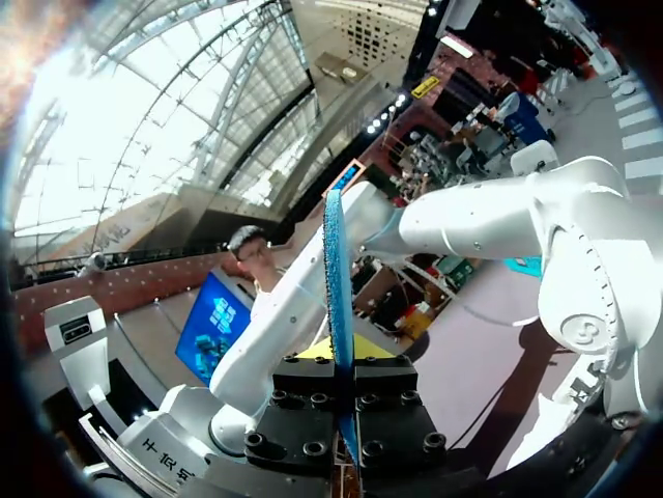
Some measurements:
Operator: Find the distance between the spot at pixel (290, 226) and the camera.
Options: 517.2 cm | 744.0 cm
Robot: 744.0 cm
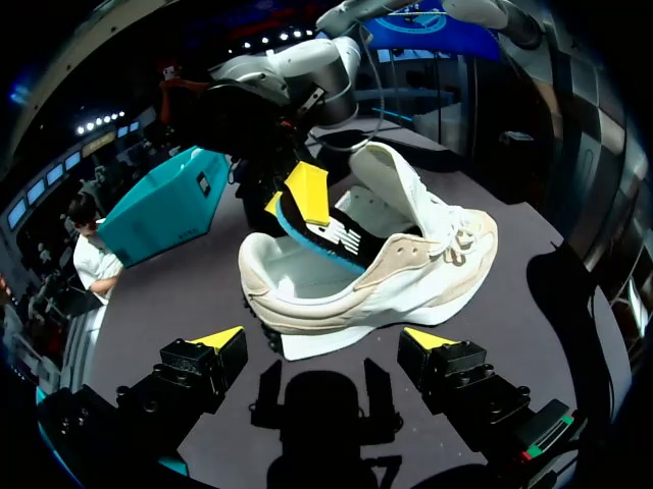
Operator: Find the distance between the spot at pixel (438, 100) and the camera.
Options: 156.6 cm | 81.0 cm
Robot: 156.6 cm
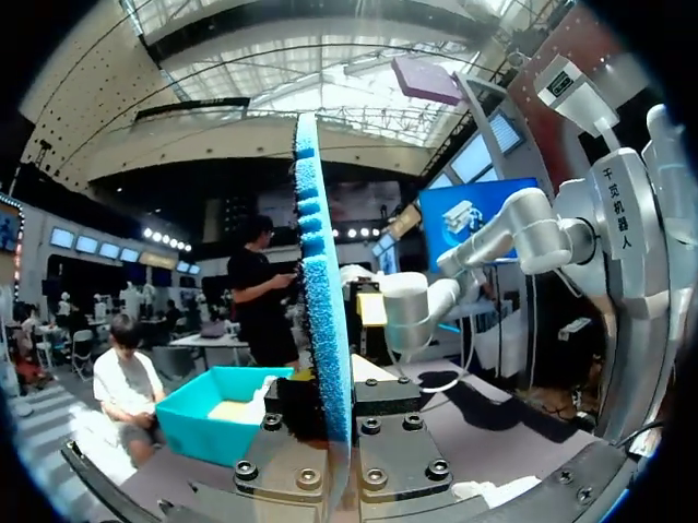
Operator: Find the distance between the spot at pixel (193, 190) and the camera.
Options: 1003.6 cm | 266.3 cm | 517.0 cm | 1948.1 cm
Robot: 517.0 cm
